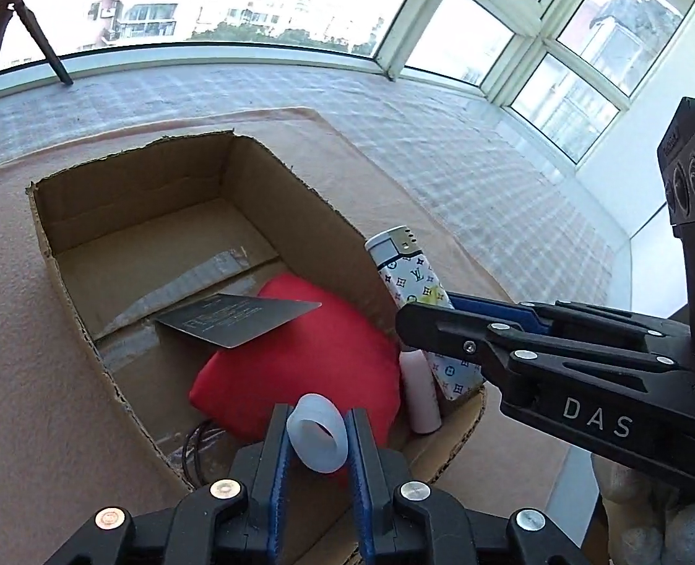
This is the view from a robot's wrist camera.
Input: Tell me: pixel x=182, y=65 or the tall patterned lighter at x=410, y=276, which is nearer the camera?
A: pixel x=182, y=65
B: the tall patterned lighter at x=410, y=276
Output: B
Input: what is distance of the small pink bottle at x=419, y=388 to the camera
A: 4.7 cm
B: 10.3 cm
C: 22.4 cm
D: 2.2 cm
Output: C
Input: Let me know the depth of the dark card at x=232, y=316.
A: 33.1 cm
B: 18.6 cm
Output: B
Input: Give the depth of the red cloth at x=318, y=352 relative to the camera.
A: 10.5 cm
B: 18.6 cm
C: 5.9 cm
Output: B
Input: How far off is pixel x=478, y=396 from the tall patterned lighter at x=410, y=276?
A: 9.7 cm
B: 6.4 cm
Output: A
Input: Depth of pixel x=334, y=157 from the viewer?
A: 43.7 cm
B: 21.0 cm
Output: A
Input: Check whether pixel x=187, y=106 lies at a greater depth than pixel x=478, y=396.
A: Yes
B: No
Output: A
